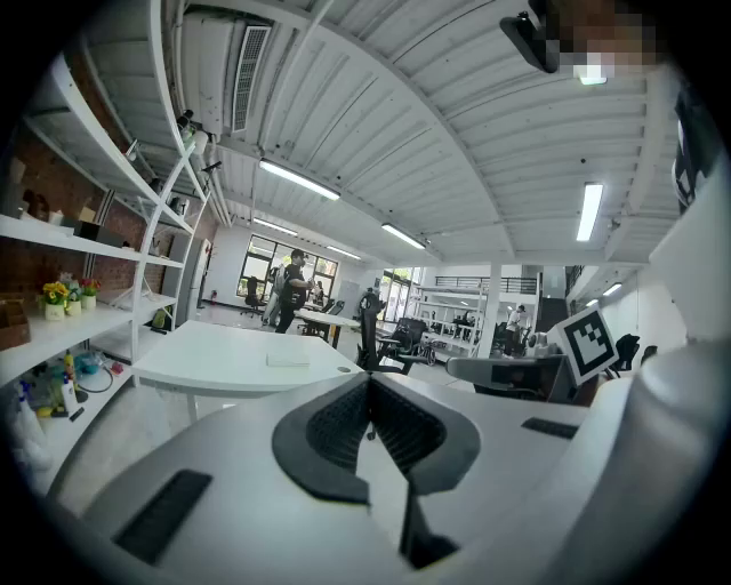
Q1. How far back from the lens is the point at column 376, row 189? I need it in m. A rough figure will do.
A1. Depth: 2.62 m.

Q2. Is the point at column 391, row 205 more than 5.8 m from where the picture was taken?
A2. no

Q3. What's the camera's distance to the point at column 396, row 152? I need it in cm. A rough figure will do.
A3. 181 cm from the camera.

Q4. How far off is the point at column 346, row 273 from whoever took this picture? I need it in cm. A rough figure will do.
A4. Roughly 545 cm from the viewpoint.

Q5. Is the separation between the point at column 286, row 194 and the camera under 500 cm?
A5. yes

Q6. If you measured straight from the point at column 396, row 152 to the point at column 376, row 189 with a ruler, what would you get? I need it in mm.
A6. Roughly 847 mm.

